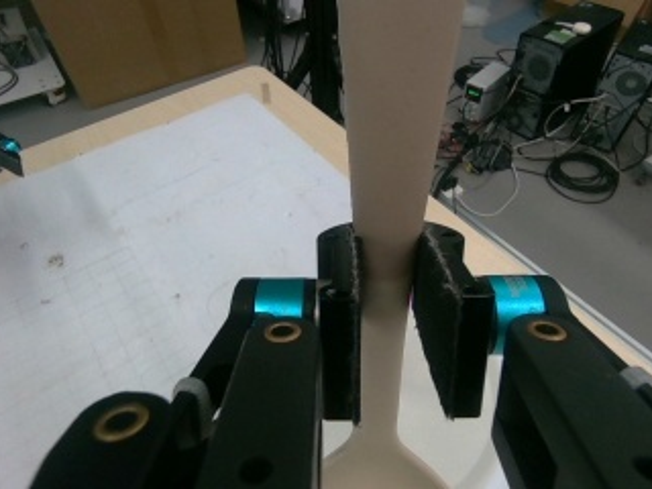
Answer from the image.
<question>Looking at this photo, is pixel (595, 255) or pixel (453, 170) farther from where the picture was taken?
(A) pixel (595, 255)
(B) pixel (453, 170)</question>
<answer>B</answer>
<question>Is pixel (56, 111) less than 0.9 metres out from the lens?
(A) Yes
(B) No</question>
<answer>B</answer>
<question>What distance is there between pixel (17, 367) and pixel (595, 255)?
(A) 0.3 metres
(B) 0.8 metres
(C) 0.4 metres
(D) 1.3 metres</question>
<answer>D</answer>
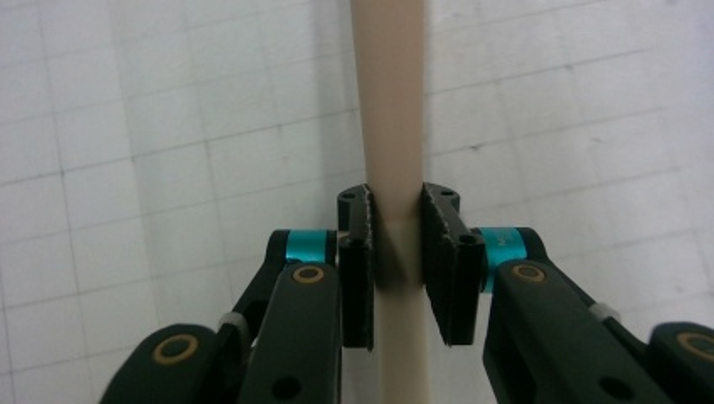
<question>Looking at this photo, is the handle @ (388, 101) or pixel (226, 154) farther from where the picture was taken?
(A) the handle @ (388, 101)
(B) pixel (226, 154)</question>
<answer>B</answer>
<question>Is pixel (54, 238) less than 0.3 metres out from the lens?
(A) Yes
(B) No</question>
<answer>A</answer>
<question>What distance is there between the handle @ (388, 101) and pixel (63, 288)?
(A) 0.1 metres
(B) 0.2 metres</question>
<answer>A</answer>
